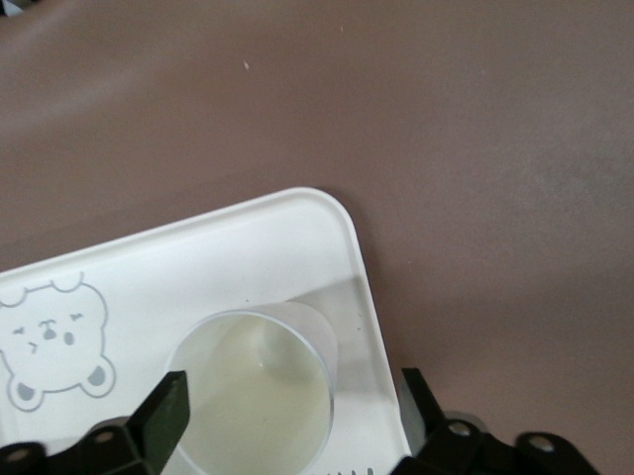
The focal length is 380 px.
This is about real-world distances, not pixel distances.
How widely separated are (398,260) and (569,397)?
0.121 m

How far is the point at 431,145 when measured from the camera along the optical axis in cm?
22.5

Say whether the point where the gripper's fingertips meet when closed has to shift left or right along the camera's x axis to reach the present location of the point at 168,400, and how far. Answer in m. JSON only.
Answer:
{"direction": "left", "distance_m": 0.041}

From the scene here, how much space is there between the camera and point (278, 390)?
0.228 m

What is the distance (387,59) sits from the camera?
0.229m

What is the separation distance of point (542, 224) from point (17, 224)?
358 millimetres

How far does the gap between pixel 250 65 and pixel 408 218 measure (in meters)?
0.141

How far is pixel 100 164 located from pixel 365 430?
9.92 inches

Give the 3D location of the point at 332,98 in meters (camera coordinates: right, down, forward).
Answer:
(0.008, -0.087, 0.236)

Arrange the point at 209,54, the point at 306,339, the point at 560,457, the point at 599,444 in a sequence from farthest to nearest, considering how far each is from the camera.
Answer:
the point at 209,54 → the point at 599,444 → the point at 306,339 → the point at 560,457

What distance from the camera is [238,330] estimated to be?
0.758ft

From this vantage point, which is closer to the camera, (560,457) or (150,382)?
(560,457)

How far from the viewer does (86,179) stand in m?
0.271

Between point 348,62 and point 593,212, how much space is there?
165 mm

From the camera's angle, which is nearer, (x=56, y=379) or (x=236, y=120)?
(x=236, y=120)

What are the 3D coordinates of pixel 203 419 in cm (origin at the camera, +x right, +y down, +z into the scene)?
(-5.6, 8.7, 18.4)

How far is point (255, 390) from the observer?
0.726 ft

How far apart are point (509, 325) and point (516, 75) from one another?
0.142 meters

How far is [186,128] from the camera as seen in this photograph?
25.6 centimetres

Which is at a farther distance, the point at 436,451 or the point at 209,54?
the point at 209,54

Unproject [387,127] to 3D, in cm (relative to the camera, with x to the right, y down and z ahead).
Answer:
(4.1, -6.7, 23.0)

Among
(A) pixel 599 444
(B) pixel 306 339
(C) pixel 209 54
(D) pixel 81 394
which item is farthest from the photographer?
(D) pixel 81 394

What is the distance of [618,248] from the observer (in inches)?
8.15

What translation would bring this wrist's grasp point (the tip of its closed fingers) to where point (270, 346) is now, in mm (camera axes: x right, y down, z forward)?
(-20, 8, 77)

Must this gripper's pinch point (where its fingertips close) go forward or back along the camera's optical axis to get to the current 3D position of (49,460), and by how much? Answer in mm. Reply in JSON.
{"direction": "back", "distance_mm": 61}

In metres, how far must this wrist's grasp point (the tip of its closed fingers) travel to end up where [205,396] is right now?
0.058

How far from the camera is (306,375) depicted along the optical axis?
0.776 feet
